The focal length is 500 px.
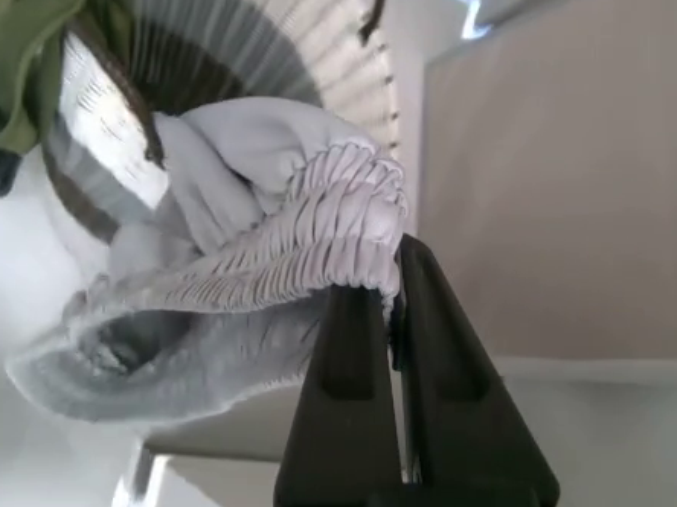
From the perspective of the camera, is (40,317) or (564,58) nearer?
(40,317)

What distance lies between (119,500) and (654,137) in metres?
1.076

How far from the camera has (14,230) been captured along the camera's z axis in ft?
2.466

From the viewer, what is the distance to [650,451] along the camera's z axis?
80.2cm

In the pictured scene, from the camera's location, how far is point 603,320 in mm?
825

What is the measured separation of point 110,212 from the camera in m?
0.658

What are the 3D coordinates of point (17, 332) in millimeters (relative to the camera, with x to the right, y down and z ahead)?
(-484, 120, 735)

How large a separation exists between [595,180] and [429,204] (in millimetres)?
390

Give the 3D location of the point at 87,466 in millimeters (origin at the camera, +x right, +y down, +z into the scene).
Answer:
(-394, 335, 761)

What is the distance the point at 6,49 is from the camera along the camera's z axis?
0.400 metres

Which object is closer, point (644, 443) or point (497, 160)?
point (644, 443)

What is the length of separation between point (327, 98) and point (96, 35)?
1.116 feet

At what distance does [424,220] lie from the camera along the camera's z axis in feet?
3.915

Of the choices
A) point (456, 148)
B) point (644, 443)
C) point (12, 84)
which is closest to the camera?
point (12, 84)

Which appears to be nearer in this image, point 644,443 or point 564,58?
point 644,443

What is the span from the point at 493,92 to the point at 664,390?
2.344 ft

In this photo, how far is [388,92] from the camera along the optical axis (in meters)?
0.597

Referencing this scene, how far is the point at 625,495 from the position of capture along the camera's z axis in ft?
2.674

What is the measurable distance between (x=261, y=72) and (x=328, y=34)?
0.173 meters

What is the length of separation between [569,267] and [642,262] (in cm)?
12.3

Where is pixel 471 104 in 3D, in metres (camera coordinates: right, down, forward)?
(0.318, -0.357, 1.178)

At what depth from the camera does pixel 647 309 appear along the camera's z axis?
77.8cm

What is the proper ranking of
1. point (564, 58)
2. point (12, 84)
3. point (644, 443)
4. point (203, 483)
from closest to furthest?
point (12, 84) < point (203, 483) < point (644, 443) < point (564, 58)
